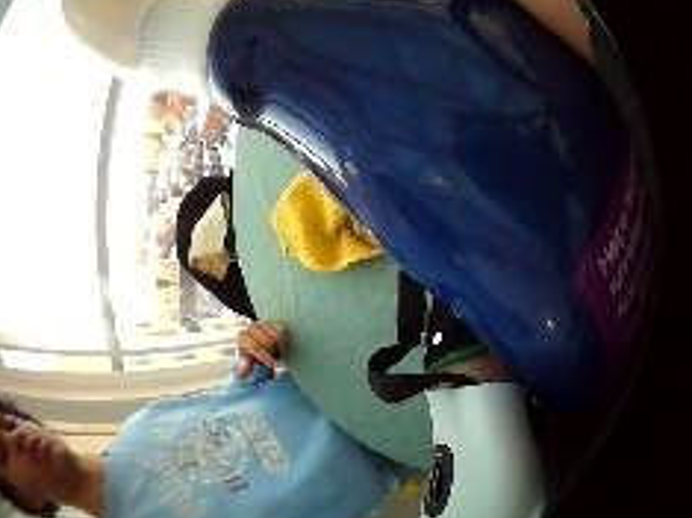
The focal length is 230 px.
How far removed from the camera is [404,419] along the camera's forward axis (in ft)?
0.852

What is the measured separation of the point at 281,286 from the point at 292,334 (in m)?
0.092

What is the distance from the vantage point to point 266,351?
36.5cm

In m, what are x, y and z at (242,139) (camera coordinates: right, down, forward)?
(-0.253, -0.314, 0.500)

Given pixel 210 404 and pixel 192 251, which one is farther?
pixel 192 251

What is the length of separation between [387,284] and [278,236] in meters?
0.233

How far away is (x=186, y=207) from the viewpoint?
2.390 ft

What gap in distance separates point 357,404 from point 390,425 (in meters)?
0.058

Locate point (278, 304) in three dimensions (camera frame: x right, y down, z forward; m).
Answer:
(-0.129, 0.093, 0.437)

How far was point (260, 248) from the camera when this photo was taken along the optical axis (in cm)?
47.1

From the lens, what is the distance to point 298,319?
392 millimetres

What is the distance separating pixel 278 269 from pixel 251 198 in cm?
19.1

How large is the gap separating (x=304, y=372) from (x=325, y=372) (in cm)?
5.8

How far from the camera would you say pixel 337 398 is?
1.114 feet

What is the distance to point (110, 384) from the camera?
0.820m

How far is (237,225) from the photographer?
54.9 cm

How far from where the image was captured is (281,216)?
36.8 cm

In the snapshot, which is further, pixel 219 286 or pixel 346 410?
pixel 219 286

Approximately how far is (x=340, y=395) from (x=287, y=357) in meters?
0.144

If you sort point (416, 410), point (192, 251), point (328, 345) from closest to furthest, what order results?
point (416, 410) < point (328, 345) < point (192, 251)

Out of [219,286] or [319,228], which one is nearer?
[319,228]

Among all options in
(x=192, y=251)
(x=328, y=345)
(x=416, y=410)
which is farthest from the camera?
(x=192, y=251)

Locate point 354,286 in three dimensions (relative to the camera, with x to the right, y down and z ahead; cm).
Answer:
(1.2, 3.6, 30.5)
